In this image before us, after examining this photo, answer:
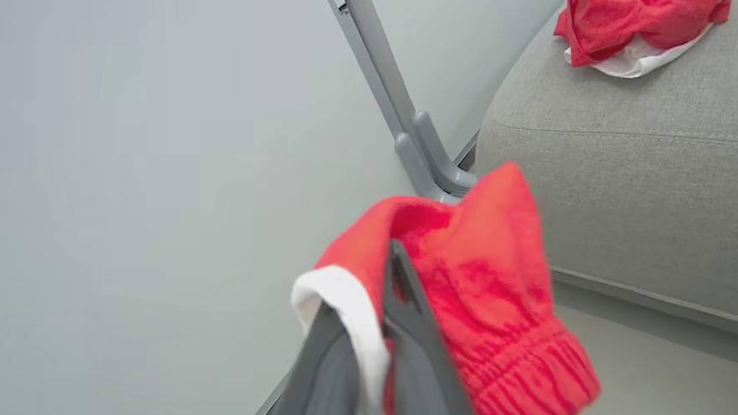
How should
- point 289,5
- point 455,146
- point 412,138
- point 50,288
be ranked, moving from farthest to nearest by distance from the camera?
point 455,146 > point 412,138 > point 289,5 > point 50,288

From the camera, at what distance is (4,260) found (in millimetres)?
400

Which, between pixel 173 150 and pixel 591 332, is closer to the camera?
pixel 173 150

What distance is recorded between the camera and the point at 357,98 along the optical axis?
0.70 meters

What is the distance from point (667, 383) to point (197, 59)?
2.382ft

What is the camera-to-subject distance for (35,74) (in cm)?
39.6

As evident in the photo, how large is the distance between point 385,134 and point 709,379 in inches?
23.32

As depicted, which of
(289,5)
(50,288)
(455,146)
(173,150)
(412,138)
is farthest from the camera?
(455,146)

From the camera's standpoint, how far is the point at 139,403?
0.52 metres

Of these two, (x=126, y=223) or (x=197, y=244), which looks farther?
(x=197, y=244)

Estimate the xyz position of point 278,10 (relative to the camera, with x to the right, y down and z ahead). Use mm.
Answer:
(-124, -269, 573)

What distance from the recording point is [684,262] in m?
0.43

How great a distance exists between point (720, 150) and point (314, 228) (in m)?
0.52

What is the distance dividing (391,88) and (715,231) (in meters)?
0.52

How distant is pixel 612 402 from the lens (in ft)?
1.74

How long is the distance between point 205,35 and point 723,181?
0.57m

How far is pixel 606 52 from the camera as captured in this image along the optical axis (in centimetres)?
44.7

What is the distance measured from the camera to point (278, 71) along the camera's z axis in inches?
23.13

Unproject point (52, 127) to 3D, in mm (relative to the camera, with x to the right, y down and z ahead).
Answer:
(-324, -83, 413)

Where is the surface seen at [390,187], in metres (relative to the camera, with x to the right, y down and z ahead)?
(0.040, -0.038, 0.789)

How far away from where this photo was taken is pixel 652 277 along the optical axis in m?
0.48

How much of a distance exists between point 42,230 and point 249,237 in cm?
24.7

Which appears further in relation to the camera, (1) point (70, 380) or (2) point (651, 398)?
(2) point (651, 398)
